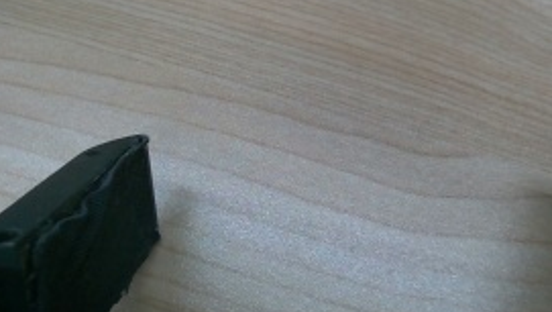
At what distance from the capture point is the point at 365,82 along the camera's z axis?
0.112 m

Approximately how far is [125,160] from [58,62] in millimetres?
61

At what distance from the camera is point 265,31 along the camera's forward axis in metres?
0.121

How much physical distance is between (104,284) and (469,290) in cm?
7.0

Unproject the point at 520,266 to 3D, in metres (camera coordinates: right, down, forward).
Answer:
(0.053, 0.024, 0.092)

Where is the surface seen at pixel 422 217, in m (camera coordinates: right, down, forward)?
(0.033, 0.014, 0.098)

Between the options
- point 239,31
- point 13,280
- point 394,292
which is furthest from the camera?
point 239,31

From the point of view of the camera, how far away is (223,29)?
12.2 centimetres

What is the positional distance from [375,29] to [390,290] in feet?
0.223

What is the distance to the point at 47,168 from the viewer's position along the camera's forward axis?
0.111m

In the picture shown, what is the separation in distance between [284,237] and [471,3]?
85mm

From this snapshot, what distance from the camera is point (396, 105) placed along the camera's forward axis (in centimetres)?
10.9

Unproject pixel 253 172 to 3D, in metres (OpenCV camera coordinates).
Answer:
(-0.005, 0.004, 0.105)

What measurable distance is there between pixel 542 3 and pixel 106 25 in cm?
12.4

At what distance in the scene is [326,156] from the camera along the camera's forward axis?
4.15 inches

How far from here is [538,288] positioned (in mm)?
90

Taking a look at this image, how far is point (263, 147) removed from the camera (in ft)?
0.353

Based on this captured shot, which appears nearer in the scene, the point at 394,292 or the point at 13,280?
the point at 13,280

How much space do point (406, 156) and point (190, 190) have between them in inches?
2.01

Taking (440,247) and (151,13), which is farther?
(151,13)

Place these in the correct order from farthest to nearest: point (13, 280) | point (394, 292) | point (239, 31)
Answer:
1. point (239, 31)
2. point (394, 292)
3. point (13, 280)

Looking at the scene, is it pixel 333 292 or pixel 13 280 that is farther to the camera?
pixel 333 292

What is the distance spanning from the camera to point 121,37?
0.407 feet
